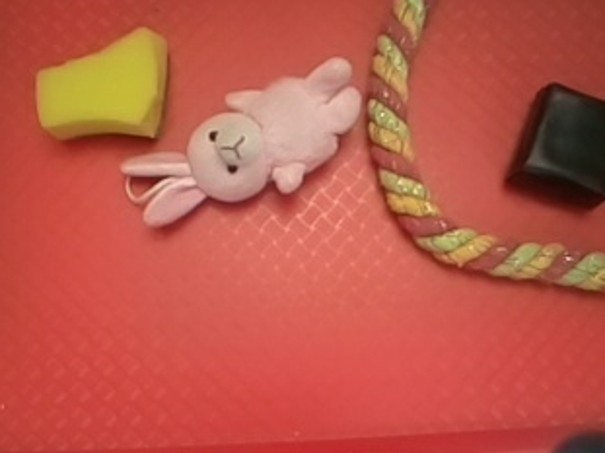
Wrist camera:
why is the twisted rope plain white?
it isn't, it's striped in several colours.

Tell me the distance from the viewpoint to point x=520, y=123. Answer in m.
0.328 metres

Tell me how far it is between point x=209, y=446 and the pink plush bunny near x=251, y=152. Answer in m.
0.139 metres

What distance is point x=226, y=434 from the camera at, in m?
0.295 metres

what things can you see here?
a pink plush bunny, a yellow sponge-like piece, a twisted multicoloured rope and a black block on a red surface.

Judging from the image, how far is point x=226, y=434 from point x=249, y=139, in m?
0.139 metres

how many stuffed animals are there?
there is one stuffed animal.

